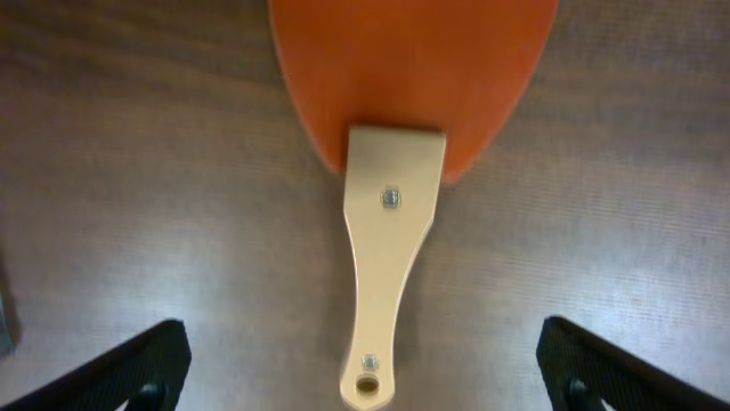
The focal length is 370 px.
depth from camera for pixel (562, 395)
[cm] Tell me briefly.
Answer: I'd say 8.4 centimeters.
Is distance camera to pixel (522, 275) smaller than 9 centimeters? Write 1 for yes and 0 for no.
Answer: 0
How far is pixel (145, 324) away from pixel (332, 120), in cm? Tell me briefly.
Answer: I get 13.6 centimeters.
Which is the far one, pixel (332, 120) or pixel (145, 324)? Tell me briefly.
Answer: It would be pixel (145, 324).
